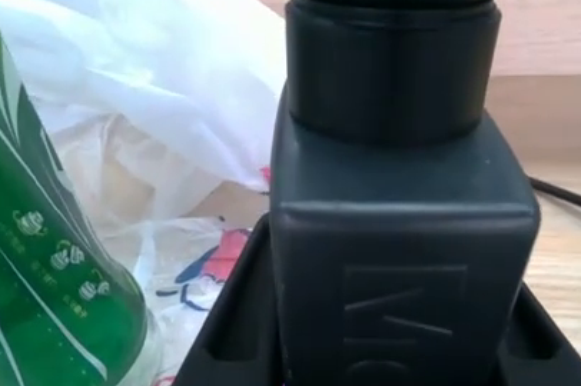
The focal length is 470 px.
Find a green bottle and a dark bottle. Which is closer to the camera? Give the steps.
Green bottle: at (16, 352), depth ≈ 12.4 cm
Dark bottle: at (405, 210), depth ≈ 6.1 cm
Comparison: 6.1 < 12.4
Closer: dark bottle
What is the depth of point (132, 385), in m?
0.158
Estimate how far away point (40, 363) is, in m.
0.130
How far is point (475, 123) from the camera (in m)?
0.074
